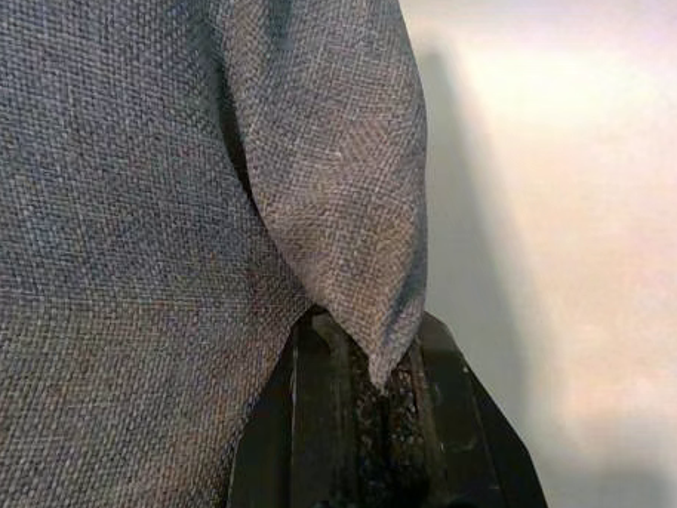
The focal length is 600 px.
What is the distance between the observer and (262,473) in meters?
0.067

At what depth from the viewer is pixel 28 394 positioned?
0.072 m

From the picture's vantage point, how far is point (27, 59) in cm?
7.4

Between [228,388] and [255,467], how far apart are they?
0.023m

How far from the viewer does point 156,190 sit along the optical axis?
0.084 metres

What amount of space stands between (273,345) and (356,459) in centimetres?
3.2

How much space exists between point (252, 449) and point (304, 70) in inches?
2.09

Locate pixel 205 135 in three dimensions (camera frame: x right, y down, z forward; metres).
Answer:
(-0.020, -0.018, 0.088)

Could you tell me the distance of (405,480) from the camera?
0.224 feet

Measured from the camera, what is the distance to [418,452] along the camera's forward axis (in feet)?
0.230

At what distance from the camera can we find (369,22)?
8.9 cm

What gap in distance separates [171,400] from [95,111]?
4.1cm

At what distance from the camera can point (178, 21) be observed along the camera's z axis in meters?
0.083

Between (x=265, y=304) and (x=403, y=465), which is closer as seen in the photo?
(x=403, y=465)

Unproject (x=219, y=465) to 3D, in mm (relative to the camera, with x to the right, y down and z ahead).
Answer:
(-17, 30, 84)

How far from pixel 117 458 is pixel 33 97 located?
4.8 cm

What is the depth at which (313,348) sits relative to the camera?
80mm

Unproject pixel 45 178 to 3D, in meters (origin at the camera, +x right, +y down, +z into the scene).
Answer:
(-0.038, -0.010, 0.075)
